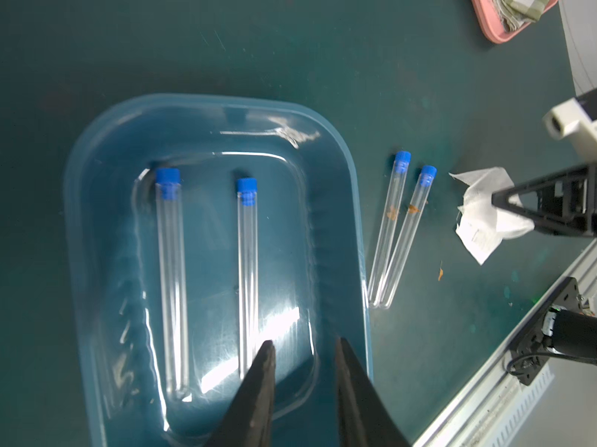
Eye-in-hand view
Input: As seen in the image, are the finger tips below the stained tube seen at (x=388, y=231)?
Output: yes
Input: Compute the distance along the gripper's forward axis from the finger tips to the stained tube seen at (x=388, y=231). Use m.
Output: about 0.173 m
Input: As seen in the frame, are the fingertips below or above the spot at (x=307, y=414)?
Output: above
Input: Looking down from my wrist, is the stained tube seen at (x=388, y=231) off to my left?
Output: no
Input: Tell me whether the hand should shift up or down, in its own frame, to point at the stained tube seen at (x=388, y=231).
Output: down
